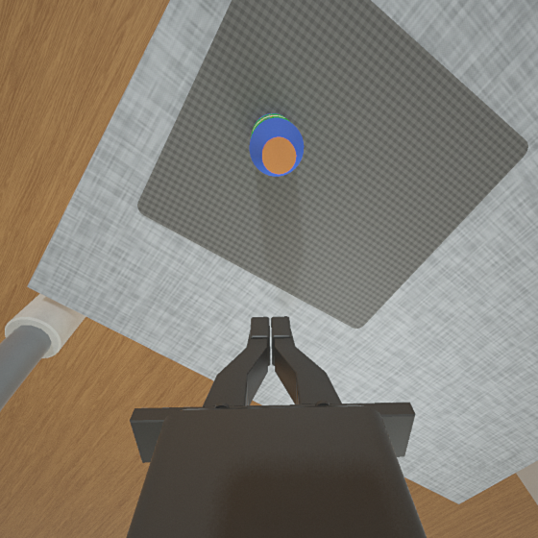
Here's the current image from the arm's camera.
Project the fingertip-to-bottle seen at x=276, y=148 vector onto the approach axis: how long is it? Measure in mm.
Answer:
161 millimeters
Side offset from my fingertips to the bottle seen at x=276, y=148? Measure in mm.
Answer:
right by 7 millimeters
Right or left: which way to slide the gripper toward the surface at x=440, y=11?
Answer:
right
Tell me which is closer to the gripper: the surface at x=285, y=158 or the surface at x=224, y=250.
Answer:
the surface at x=285, y=158
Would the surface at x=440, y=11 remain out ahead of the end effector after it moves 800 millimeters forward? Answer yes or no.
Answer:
no
